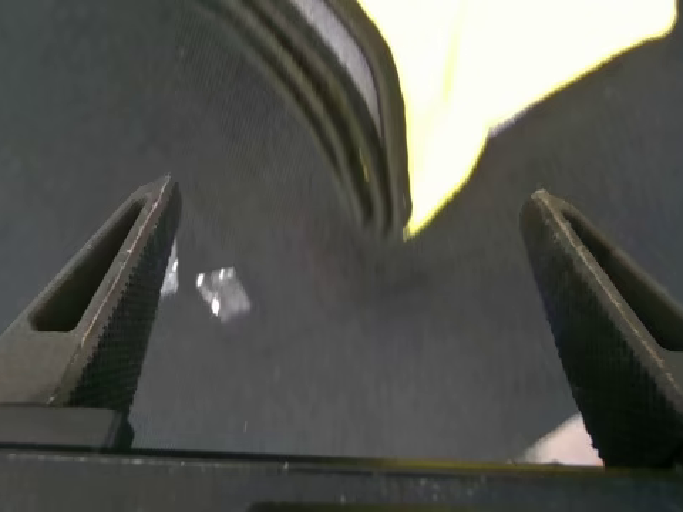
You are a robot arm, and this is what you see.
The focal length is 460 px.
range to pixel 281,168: 0.233 m
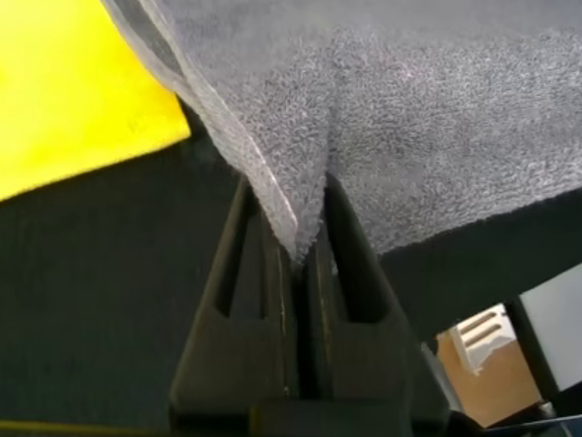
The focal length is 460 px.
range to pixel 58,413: 0.246 m
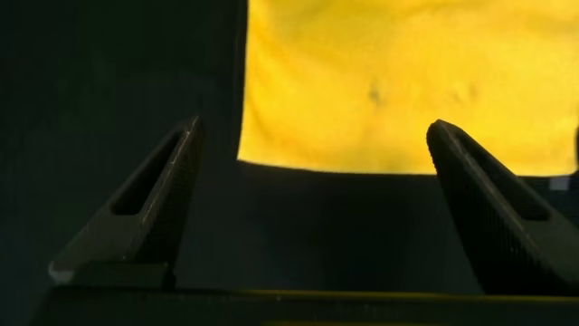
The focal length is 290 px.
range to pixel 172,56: 0.221 m
